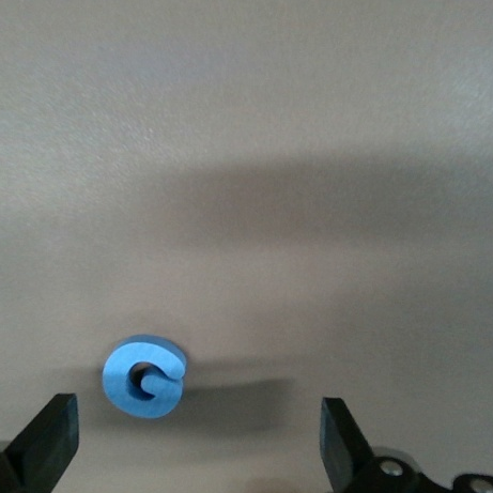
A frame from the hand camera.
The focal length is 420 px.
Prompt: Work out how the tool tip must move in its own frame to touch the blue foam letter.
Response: Left by 1.6 centimeters, then up by 1.0 centimeters, then back by 0.3 centimeters

